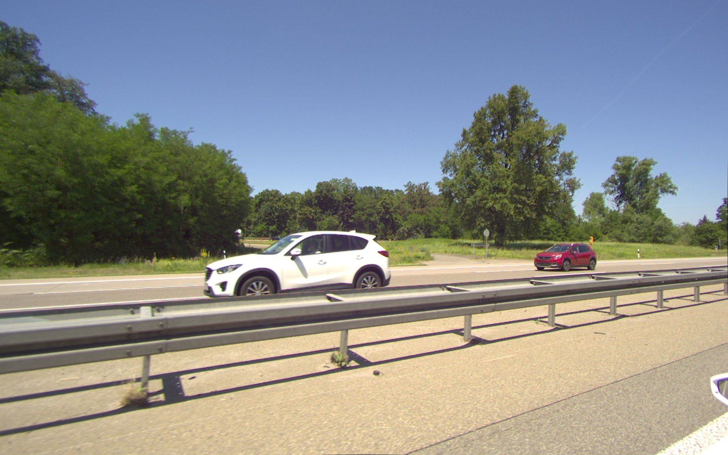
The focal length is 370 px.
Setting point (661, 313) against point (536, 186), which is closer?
point (661, 313)

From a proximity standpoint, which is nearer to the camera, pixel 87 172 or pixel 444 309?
pixel 444 309

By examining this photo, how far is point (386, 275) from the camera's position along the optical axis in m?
9.41

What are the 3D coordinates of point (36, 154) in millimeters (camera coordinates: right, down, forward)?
(-25257, -5554, 28569)

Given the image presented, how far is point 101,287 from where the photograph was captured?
1162 cm

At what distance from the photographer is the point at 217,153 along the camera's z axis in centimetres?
4855

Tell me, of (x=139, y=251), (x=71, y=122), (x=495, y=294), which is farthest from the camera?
(x=139, y=251)

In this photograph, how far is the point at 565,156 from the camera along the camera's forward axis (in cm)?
5199

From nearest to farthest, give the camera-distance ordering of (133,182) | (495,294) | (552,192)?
(495,294), (133,182), (552,192)

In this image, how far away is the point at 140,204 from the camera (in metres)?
35.7

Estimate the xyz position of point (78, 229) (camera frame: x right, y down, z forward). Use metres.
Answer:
(-24.16, -0.03, 31.32)

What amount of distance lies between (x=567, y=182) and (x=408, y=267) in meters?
51.4

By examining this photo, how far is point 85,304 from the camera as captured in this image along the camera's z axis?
8.26 m

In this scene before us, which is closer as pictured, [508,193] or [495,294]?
[495,294]

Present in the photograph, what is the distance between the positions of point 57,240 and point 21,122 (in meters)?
9.07

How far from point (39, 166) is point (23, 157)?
3.46 feet

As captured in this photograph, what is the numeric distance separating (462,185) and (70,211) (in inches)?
1687

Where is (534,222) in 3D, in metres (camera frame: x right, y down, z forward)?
(23.88, -1.01, 53.28)

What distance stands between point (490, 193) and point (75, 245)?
4531 cm

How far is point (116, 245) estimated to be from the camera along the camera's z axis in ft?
114

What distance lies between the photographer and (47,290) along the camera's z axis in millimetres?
10829

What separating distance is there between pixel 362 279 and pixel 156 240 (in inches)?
1463

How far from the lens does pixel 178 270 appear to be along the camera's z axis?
18.8 m
